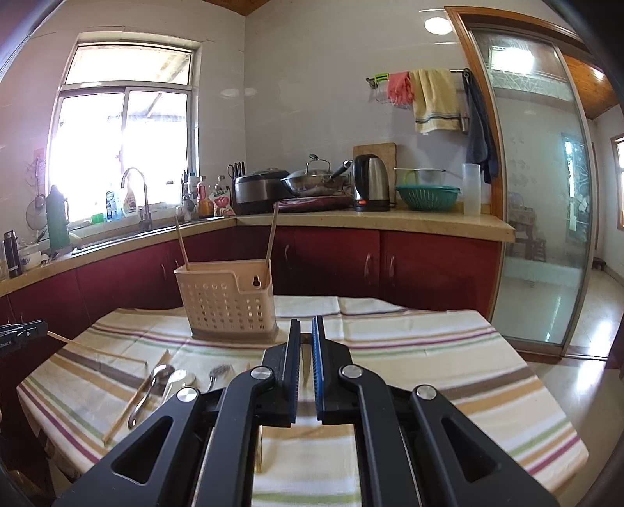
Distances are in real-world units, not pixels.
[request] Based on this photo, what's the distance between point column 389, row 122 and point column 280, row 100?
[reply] 87.2 centimetres
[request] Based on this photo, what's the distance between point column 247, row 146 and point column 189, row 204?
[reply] 79.5 centimetres
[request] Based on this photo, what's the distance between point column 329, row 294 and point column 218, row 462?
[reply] 87.6 centimetres
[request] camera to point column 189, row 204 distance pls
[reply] 135.4 centimetres
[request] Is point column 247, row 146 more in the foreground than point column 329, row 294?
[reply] no
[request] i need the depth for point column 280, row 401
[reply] 7.1 centimetres
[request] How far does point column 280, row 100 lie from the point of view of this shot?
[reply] 146.0 centimetres
